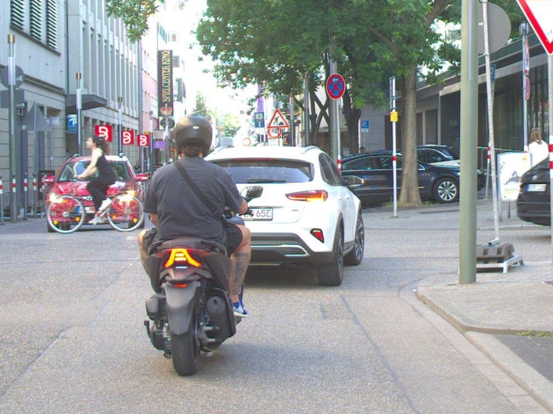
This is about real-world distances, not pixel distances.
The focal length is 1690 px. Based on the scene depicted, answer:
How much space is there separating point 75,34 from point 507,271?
5027 centimetres

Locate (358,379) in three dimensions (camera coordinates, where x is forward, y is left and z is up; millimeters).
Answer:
(11087, -539, -1123)

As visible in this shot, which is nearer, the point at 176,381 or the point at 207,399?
the point at 207,399

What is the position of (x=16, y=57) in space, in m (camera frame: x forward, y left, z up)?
(50.60, 7.81, 4.45)

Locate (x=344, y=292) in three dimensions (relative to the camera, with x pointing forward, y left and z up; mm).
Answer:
(17457, -702, -880)

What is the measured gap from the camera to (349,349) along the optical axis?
12.6 meters

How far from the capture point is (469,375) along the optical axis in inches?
448

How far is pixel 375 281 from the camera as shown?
18.7 m

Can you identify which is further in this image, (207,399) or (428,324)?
(428,324)

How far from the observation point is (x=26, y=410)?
982cm

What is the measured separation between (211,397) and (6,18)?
39.6 meters

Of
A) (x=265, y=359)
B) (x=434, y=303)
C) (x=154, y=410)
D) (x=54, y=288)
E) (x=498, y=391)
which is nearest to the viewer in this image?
(x=154, y=410)

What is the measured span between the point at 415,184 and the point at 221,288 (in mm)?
29213

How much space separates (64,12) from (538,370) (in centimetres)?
5439

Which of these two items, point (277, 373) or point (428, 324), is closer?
point (277, 373)

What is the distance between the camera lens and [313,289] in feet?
58.4

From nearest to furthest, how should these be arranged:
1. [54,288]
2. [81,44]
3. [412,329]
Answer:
[412,329] < [54,288] < [81,44]

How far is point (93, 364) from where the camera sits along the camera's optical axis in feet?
38.3

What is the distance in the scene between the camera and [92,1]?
76198mm

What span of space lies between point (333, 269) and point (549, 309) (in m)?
3.30

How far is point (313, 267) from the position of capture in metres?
17.7

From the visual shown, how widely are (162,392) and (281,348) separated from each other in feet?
7.87

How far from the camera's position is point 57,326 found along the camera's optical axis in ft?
45.8
